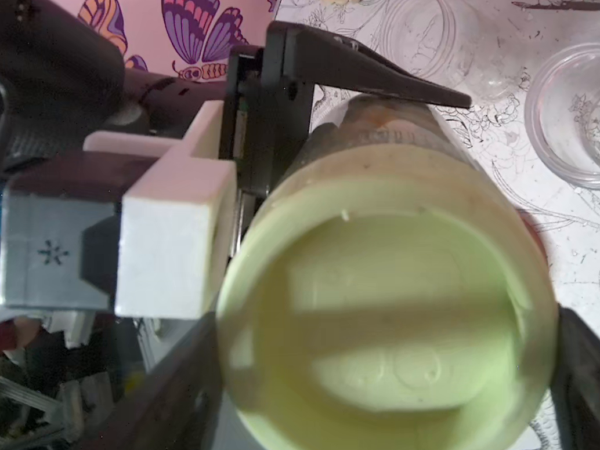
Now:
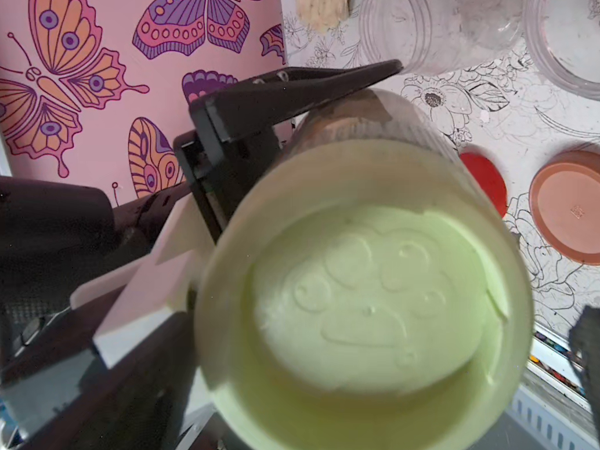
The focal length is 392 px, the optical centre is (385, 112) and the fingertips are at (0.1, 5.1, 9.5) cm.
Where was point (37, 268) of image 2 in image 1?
[31, 98]
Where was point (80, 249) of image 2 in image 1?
[81, 98]
